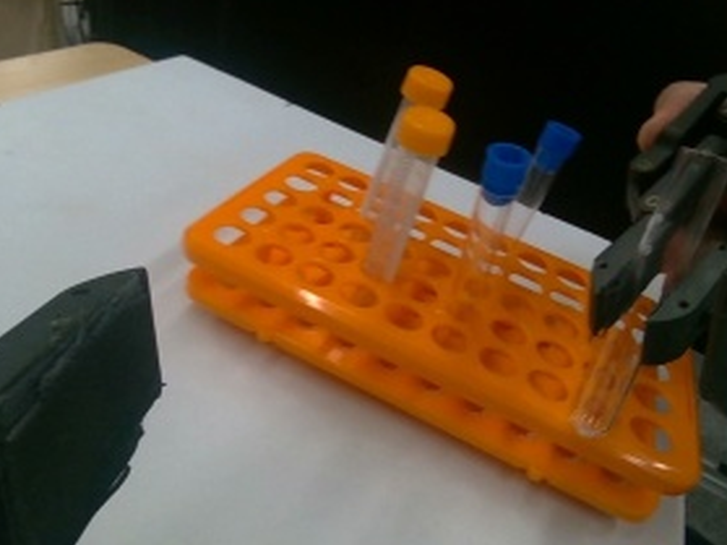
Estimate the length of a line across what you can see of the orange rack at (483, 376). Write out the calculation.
Actual size ≈ 23.8 cm
Opposite edges: (226, 204), (696, 446)
Size in the image = √((696 - 226)² + (446 - 204)²) = 529 px
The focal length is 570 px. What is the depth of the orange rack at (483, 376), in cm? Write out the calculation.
Distance = focal length × actual size / size in the image = 570 × 23.8 / 529 = 25.6 cm
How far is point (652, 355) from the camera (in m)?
0.17
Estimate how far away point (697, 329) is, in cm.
16.7
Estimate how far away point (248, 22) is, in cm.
125.8
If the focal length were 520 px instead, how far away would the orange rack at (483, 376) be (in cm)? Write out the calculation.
Distance = focal length × actual size / size in the image = 520 × 23.8 / 529 = 23.4 cm
